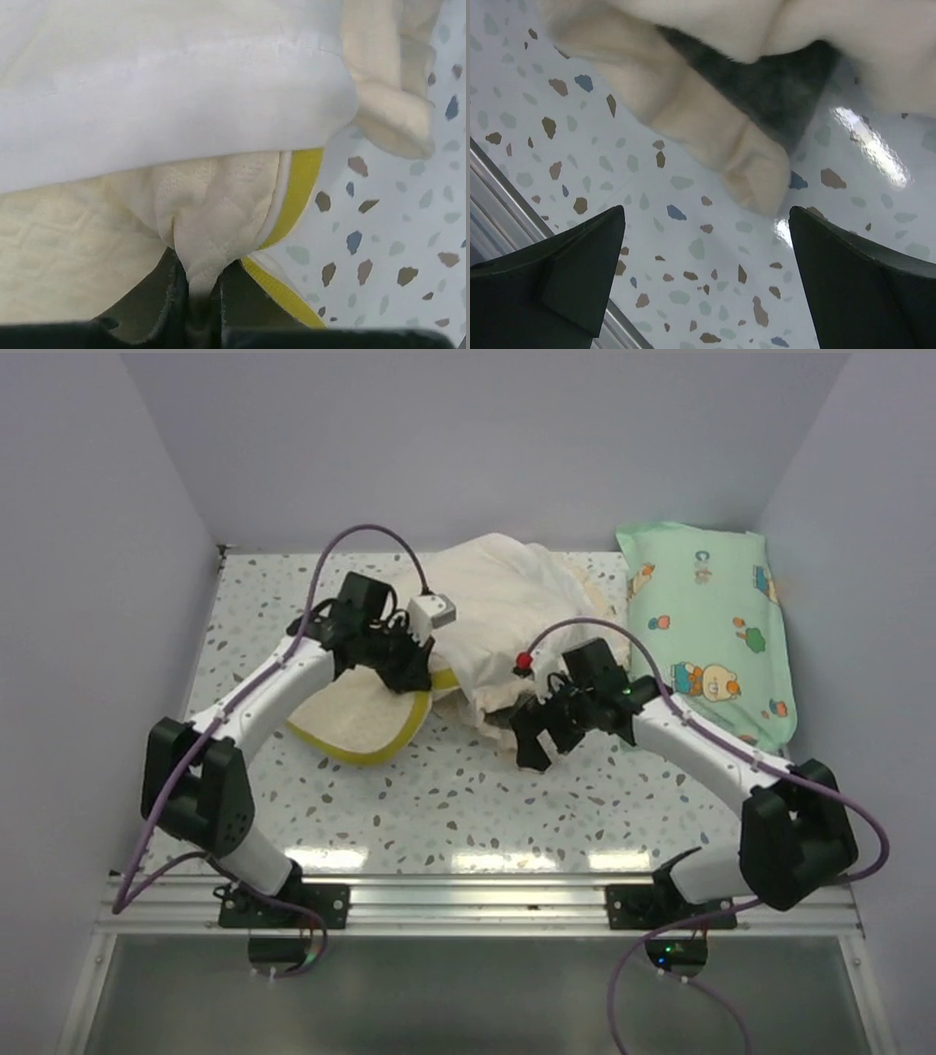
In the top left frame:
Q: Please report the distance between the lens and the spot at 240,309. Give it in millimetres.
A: 79
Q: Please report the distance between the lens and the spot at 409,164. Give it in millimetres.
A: 313
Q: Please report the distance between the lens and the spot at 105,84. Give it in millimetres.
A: 128
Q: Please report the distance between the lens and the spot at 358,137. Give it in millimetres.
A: 302
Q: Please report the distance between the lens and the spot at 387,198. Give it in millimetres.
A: 311
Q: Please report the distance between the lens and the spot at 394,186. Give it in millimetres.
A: 312
